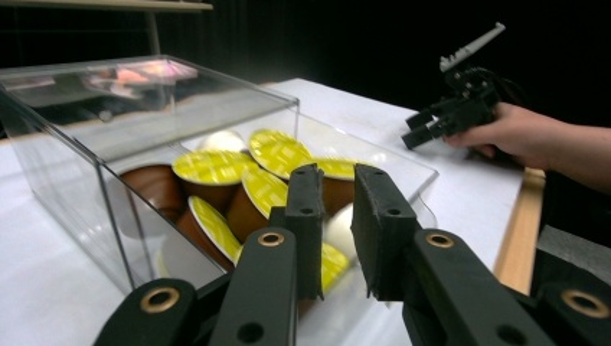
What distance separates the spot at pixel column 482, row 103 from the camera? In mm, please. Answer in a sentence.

The spot at pixel column 482, row 103 sits 494 millimetres from the camera.

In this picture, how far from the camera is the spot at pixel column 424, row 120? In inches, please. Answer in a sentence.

The spot at pixel column 424, row 120 sits 22.0 inches from the camera.

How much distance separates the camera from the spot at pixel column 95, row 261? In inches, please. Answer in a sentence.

The spot at pixel column 95, row 261 is at a depth of 10.5 inches.

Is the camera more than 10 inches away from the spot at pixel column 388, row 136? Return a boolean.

true

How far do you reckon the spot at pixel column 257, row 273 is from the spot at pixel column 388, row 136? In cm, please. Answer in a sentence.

The spot at pixel column 388, row 136 lies at a distance from the spot at pixel column 257, row 273 of about 57.6 centimetres.

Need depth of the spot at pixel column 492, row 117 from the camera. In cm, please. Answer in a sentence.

The spot at pixel column 492, row 117 is at a depth of 50.8 centimetres.

